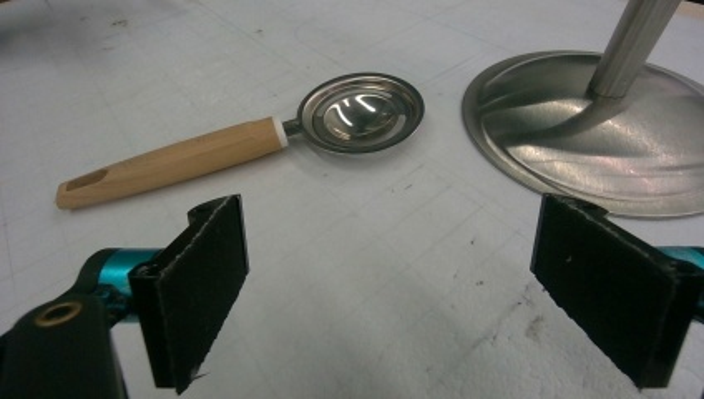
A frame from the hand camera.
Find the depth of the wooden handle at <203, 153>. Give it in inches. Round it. About 8 in.
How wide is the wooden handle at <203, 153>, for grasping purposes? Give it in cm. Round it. 2 cm wide.
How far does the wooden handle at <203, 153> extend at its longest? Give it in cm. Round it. Probably 12 cm.
